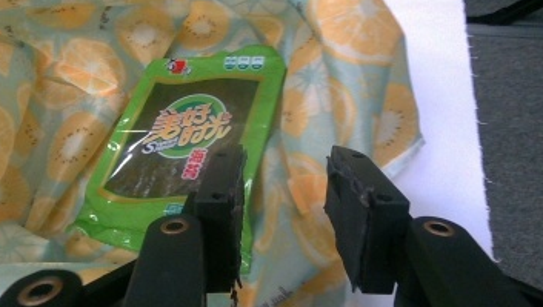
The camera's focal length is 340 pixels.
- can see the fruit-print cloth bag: Yes.
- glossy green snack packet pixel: (182, 140)
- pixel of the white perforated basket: White perforated basket not visible.
